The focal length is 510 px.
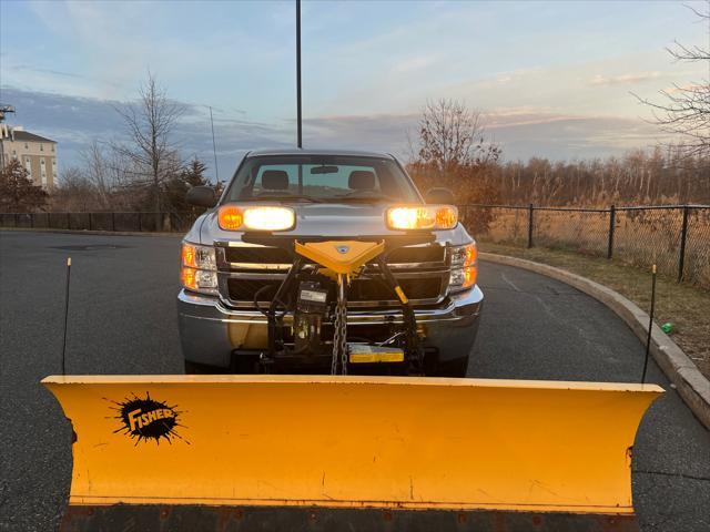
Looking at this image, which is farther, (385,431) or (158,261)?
(158,261)

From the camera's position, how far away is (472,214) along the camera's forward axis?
16.4m

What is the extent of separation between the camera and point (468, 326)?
10.4ft

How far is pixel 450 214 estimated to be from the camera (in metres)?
2.98

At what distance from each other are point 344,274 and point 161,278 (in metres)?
7.78

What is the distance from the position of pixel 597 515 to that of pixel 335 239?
1794 mm

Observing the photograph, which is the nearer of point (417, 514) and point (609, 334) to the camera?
point (417, 514)

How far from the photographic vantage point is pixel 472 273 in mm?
3328

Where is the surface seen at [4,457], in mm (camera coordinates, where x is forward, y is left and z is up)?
(2881, 1976, -1080)

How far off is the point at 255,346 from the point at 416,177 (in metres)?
14.8

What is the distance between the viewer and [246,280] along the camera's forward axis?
9.76 ft

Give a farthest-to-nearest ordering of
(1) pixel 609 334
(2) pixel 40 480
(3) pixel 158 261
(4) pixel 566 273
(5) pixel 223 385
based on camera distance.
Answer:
(3) pixel 158 261
(4) pixel 566 273
(1) pixel 609 334
(2) pixel 40 480
(5) pixel 223 385

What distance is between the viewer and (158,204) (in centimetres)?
2752

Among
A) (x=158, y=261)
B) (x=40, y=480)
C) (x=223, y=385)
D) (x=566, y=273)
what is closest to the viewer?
(x=223, y=385)

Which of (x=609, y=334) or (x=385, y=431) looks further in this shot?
(x=609, y=334)

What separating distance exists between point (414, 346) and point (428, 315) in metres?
0.32

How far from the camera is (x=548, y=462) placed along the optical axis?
2072mm

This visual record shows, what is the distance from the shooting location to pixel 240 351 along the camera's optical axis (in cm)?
297

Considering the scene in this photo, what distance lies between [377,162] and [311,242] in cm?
217

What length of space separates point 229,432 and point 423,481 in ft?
2.67

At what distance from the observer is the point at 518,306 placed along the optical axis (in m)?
6.92

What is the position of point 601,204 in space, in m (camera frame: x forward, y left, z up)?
(19.36, -9.36, 2.34)

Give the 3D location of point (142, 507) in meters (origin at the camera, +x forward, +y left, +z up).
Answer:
(2.04, 0.85, -0.96)
